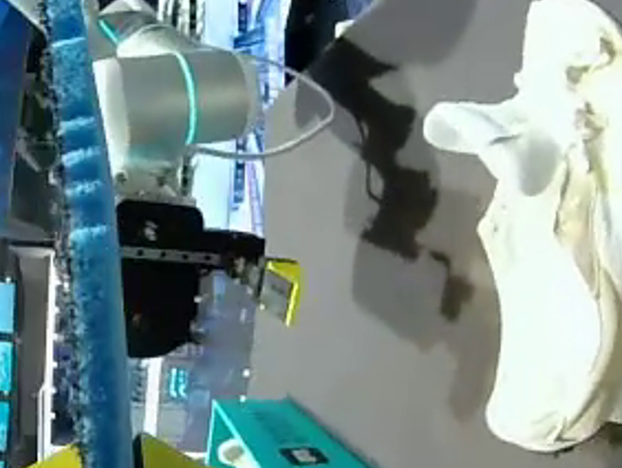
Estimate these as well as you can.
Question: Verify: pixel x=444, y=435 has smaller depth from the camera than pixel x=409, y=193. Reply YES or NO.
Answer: YES

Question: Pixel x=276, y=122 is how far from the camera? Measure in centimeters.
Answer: 101.9 cm

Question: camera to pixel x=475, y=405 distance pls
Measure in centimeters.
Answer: 39.5 cm

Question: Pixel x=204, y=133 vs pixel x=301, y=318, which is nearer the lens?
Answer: Pixel x=204, y=133

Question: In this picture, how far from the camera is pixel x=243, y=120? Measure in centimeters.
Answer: 44.8 cm

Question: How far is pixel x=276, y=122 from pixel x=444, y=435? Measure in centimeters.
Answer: 76.7 cm

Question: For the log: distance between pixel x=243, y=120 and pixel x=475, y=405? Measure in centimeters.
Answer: 34.6 cm

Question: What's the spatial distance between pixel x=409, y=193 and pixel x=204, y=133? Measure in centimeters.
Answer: 24.7 cm

